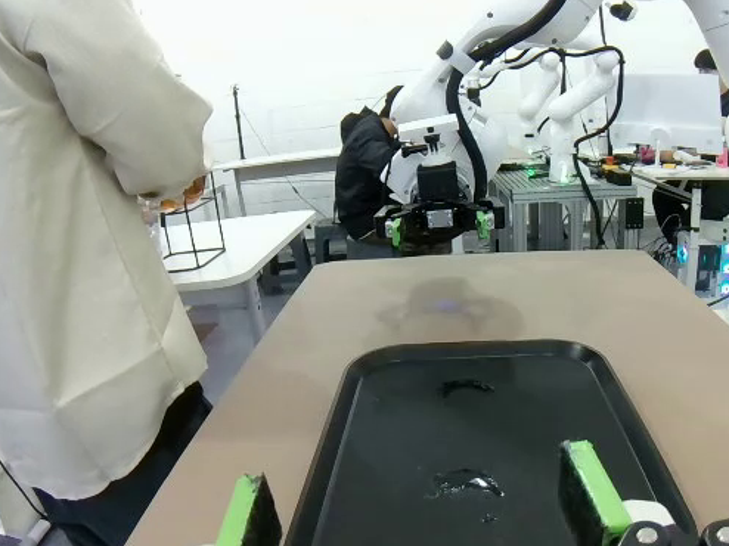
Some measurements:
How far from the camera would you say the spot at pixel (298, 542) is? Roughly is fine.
around 32 centimeters
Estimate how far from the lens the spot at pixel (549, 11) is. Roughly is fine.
around 60 centimeters
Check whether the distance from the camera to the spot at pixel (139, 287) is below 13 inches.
no
